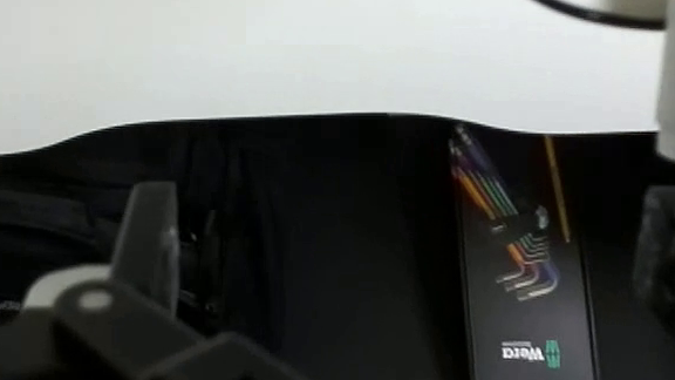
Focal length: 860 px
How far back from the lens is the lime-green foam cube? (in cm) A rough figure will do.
Not in the image.
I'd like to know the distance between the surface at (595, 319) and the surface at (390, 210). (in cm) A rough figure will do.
17cm.
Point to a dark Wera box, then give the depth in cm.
(527, 287), 68cm
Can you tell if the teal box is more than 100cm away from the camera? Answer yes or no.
No teal box in this image.
